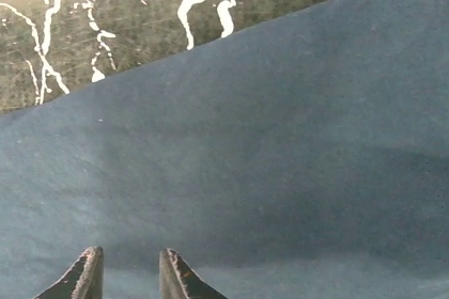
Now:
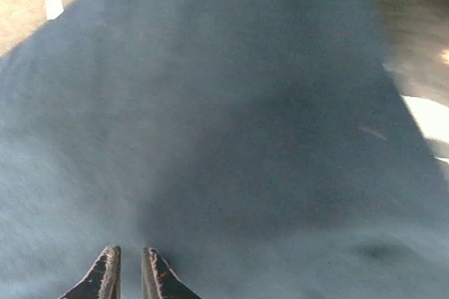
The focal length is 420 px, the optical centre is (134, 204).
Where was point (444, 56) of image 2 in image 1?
out of view
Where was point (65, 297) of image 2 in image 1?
on the gripper
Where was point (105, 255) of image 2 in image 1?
on the gripper
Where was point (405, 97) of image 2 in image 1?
out of view
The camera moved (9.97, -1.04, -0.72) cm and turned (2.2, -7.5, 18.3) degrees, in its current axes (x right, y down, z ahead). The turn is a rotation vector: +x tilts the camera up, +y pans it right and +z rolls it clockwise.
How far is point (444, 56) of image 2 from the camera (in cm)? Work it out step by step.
In image 1: out of view, so can't triangulate
Depth by eye ≈ 12.0 cm
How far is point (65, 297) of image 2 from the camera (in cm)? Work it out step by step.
In image 1: it moves with the camera, so can't triangulate
Depth by eye ≈ 9.9 cm
